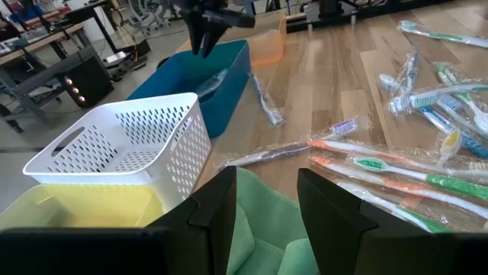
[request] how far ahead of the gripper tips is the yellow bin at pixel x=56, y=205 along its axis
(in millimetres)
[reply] Roughly 155 mm.
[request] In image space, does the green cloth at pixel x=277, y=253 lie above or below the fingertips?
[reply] In the picture, the green cloth at pixel x=277, y=253 is below the fingertips.
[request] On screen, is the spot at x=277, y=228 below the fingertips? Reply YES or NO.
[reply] YES.
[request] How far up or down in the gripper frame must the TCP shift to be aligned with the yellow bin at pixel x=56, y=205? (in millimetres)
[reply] Jog 122 mm down.
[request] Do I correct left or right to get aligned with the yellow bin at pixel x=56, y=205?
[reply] For the yellow bin at pixel x=56, y=205, it's left.
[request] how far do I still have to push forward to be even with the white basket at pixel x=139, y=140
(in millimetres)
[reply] Approx. 288 mm.
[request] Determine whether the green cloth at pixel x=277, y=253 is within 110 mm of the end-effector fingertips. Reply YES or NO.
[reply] NO
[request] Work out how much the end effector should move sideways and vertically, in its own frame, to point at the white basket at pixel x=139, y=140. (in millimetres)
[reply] The in-plane displacement from the gripper axis to the white basket at pixel x=139, y=140 amounts to 188 mm left and 87 mm down.
